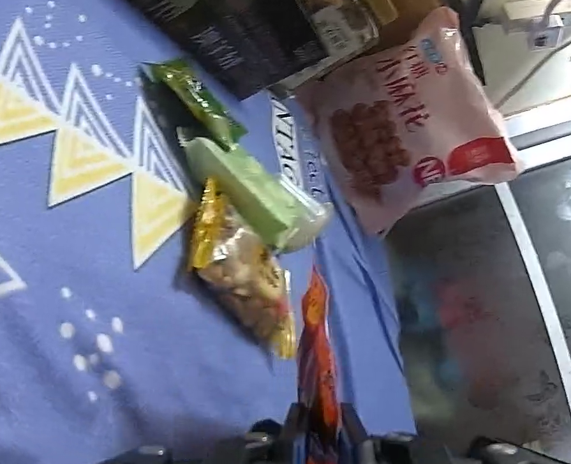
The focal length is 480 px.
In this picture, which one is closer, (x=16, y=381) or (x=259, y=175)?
(x=16, y=381)

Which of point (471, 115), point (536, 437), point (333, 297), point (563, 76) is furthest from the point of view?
point (563, 76)

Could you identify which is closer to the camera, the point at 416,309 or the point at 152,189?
the point at 152,189

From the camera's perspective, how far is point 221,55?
1.074ft

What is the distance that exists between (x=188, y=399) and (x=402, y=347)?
0.628 meters

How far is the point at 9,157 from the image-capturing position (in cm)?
13.5

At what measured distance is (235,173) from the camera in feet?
0.802

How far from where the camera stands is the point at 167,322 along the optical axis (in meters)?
0.185

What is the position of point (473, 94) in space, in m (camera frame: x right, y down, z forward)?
(0.218, -0.170, 0.521)

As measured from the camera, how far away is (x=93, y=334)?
0.145m

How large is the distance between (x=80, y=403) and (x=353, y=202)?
1.609ft

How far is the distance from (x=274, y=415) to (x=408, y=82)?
417mm

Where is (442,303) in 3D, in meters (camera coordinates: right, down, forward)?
(0.256, 0.113, 0.742)

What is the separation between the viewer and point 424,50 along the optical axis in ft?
1.688

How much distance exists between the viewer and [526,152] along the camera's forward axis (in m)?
0.751

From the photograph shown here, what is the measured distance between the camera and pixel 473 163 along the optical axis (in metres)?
0.557

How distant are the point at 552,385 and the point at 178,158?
0.643m

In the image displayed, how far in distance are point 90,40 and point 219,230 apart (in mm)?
113

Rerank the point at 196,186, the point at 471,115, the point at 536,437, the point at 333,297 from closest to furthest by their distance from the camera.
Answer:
the point at 196,186, the point at 333,297, the point at 471,115, the point at 536,437

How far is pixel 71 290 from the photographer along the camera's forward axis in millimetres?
144

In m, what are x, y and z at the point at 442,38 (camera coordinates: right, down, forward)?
(0.178, -0.234, 0.510)

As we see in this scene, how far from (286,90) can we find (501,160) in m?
0.288

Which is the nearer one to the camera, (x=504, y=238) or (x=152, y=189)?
(x=152, y=189)
